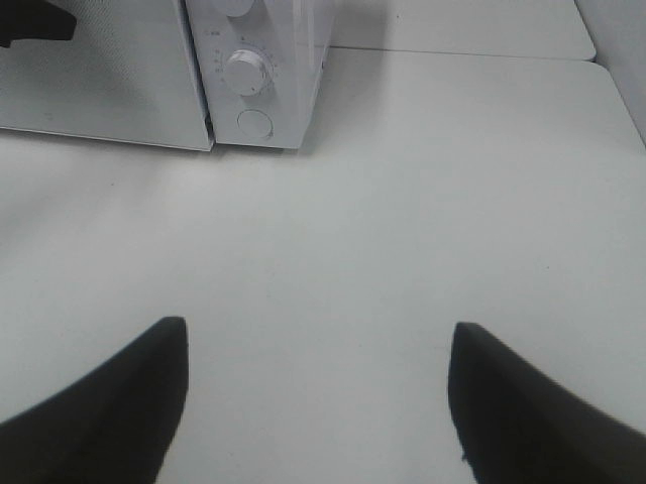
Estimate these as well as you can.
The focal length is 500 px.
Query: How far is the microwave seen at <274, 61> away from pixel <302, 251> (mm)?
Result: approx 168 millimetres
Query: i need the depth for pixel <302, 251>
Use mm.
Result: About 448 millimetres from the camera.
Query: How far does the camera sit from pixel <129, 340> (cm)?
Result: That's 39 centimetres.
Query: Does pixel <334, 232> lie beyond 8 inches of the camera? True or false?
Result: true
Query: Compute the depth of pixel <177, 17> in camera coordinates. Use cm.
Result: The camera is 42 centimetres from pixel <177, 17>.
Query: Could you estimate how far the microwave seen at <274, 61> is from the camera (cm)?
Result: I'd estimate 44 centimetres.
